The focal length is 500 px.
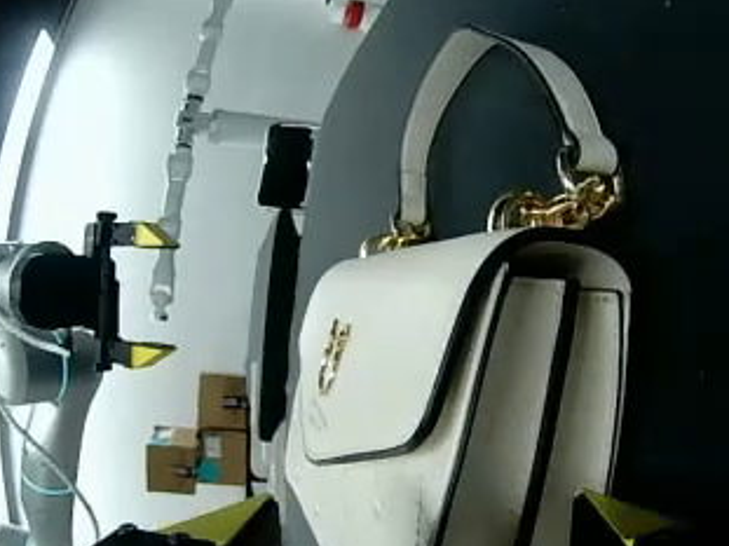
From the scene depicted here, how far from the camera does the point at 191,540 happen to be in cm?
7.8

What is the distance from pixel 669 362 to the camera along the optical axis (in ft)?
0.35

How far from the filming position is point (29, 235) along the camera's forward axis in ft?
8.64

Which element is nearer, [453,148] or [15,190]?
[453,148]

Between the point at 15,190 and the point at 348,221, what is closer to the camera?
the point at 348,221

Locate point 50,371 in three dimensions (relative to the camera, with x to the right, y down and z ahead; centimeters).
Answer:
(-41.1, 11.5, 54.0)

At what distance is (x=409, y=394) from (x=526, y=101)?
0.14m

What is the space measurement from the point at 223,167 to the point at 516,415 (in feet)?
10.26

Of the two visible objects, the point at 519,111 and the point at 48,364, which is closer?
the point at 519,111

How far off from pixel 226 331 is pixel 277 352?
1.57 m

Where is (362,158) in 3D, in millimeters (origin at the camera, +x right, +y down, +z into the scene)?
(-4, -110, 468)

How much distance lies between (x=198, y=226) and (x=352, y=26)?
5.957ft

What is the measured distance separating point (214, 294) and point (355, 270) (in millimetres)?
2848

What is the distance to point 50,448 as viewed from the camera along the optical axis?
57.9cm

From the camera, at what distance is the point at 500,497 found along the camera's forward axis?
0.345ft

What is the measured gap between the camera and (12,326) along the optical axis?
0.45 m

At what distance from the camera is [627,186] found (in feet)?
0.42

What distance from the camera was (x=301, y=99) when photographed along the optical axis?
3.26m

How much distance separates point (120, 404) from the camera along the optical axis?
268.0 centimetres

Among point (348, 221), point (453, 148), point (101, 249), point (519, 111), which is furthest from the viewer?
point (348, 221)

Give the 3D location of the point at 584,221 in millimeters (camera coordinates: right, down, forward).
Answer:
(64, -16, 135)

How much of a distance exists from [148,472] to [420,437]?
262.4cm

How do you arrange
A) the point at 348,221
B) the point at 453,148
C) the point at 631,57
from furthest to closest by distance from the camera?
1. the point at 348,221
2. the point at 453,148
3. the point at 631,57
